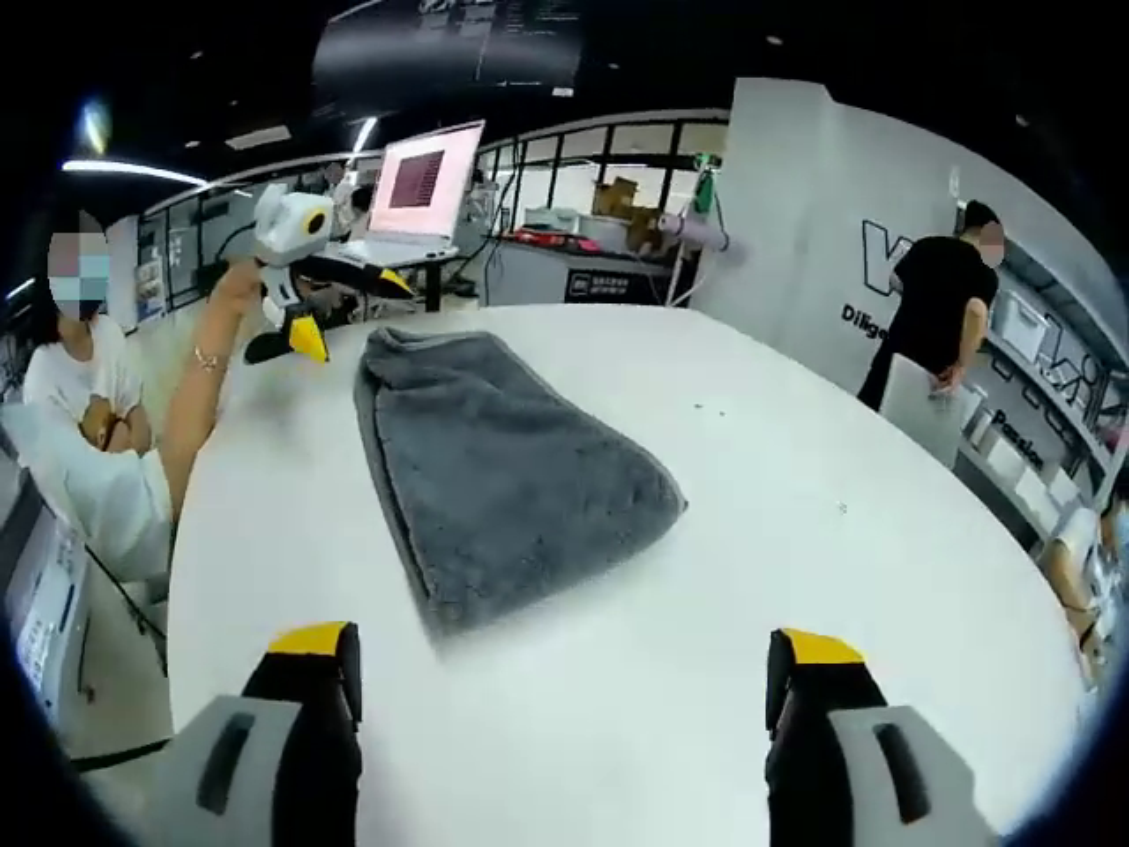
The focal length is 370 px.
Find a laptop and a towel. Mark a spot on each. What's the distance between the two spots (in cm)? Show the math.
Laptop: at (420, 191), depth ≈ 52.4 cm
Towel: at (503, 468), depth ≈ 25.5 cm
Offset in the image plane ≈ 54.7 cm
Depth offset = 52.4 − 25.5 = 26.9 cm
Straight-line distance = √(offset in the image plane² + depth offset²) = √(54.7² + 26.9²) = 61.0 cm
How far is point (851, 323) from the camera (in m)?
1.749
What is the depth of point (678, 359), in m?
0.618
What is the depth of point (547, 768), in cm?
13.2
